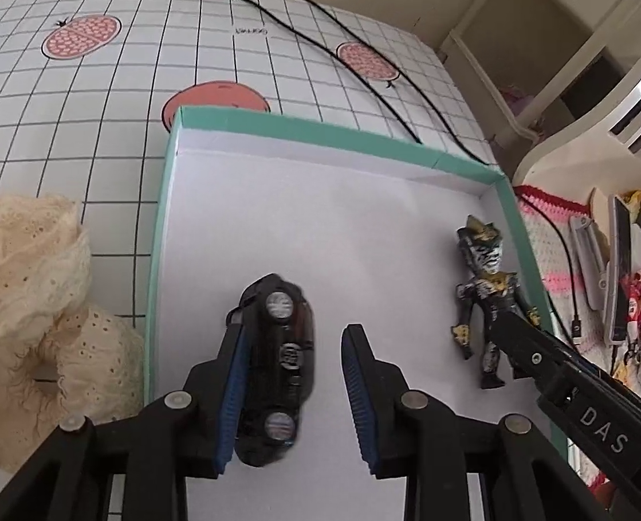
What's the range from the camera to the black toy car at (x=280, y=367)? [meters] about 0.108 meters
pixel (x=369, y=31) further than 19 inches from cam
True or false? false
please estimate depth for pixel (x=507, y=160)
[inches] about 12.2 inches
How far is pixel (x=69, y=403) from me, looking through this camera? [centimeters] about 9.4 centimeters
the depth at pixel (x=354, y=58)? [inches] about 11.1 inches
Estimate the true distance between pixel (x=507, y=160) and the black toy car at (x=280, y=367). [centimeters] about 31.5 centimeters
